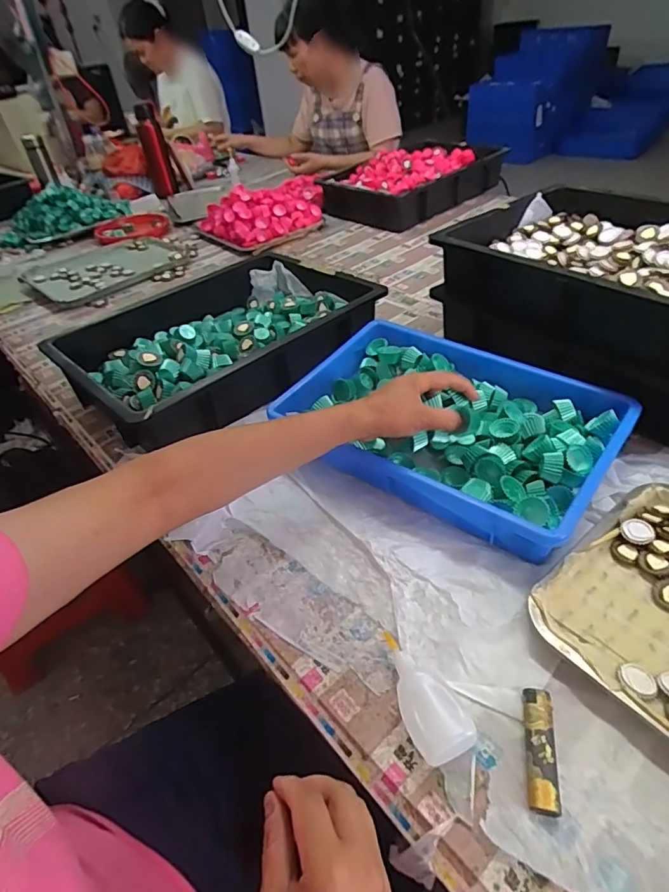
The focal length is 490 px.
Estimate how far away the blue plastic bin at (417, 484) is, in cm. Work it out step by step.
Opposite edges: (313, 369), (590, 504)
Physical span ≈ 37.2 cm
Span in the image = √((590 − 313)² + (504 − 369)²) = 308 px
Distance from the camera = focal length × physical span / span in the image = 490 × 37.2 / 308 = 59.2 cm
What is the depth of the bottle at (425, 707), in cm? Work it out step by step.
Opposite edges: (384, 633), (464, 754)
Physical span ≈ 11.4 cm
Span in the image = √((464 − 384)² + (754 − 633)²) = 145 px
Distance from the camera = focal length × physical span / span in the image = 490 × 11.4 / 145 = 38.5 cm
